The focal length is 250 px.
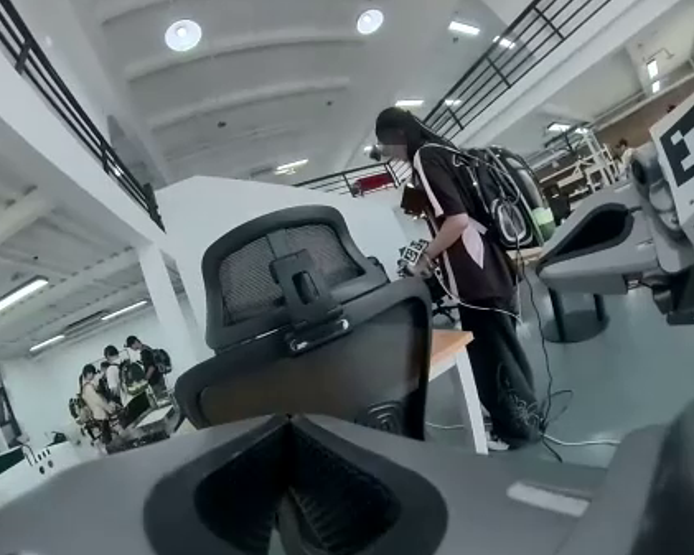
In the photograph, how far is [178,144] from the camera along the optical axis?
467.9 cm

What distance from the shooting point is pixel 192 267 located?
10.272 feet

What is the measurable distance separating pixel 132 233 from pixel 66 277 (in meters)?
1.609

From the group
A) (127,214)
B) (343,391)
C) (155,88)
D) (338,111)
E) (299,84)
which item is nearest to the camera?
(343,391)

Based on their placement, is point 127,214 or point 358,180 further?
point 358,180

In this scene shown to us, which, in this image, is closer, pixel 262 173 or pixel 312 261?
pixel 312 261

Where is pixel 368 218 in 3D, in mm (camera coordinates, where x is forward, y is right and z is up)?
(4325, 383, 1023)

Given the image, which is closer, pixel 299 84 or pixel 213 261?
pixel 213 261

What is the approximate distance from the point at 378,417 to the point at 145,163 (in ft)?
18.185

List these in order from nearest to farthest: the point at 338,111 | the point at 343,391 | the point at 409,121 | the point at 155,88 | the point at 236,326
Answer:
the point at 236,326 → the point at 343,391 → the point at 409,121 → the point at 155,88 → the point at 338,111

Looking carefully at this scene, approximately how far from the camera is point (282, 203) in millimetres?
3799

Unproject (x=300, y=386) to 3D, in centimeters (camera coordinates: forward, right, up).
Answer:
(38.7, -7.2, -18.3)

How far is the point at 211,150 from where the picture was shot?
555.8cm

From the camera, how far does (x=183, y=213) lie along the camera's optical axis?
3212 mm

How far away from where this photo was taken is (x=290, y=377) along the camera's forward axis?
37.6cm

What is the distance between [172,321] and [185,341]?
0.899 feet

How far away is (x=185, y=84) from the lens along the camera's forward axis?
11.425 feet

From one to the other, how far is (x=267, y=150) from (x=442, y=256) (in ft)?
24.695

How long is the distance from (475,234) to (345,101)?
7327 millimetres

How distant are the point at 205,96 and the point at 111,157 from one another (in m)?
3.214

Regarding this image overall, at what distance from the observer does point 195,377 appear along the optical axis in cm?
31.0

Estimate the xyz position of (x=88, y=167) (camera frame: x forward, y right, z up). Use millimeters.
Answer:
(1089, -1764, 852)

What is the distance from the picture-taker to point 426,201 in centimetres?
90.6
